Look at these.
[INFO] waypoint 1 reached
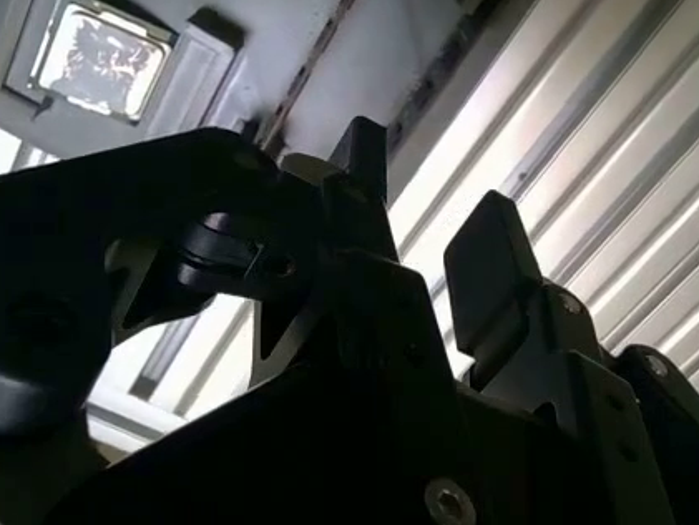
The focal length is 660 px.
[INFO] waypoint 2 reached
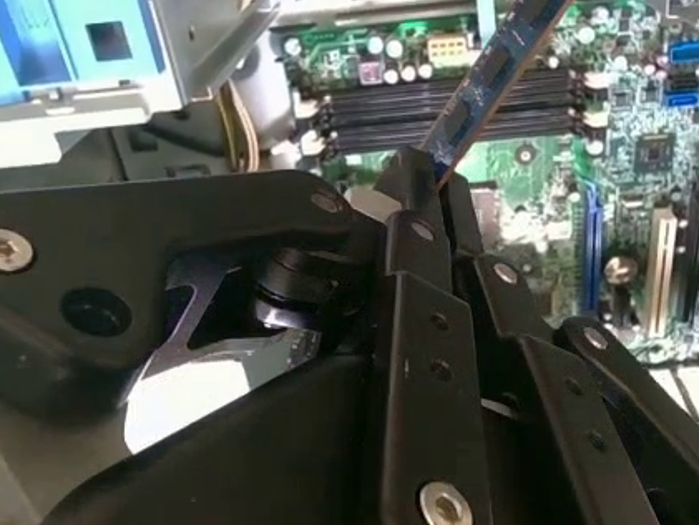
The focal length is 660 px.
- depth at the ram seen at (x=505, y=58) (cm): 14
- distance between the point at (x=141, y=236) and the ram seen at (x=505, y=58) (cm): 9
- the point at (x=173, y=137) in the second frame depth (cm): 38
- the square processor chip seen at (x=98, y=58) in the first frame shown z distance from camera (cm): 21
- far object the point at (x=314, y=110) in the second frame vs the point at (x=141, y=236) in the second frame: point at (x=314, y=110) in the second frame
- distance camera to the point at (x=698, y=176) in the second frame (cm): 36
